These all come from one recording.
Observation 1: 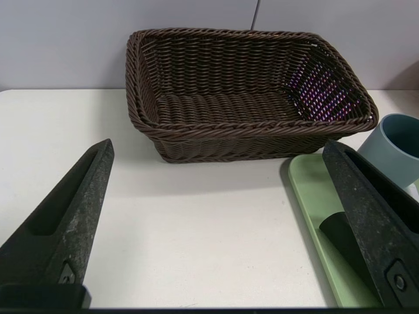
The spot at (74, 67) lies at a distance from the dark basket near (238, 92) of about 26 cm.
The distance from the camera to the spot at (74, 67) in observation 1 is 42 cm.
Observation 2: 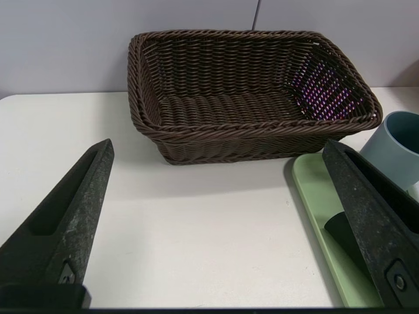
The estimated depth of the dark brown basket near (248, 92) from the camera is 48 cm.
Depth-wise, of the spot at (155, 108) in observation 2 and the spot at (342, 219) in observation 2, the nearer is the spot at (342, 219) in observation 2.
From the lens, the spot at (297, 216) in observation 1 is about 35 cm away.
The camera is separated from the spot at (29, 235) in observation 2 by 7 cm.
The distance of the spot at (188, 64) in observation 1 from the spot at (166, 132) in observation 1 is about 18 cm.
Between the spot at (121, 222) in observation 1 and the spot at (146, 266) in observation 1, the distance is 6 cm.
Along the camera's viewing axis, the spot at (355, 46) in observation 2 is 47 cm out.
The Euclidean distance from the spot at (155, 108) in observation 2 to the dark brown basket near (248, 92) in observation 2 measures 16 cm.
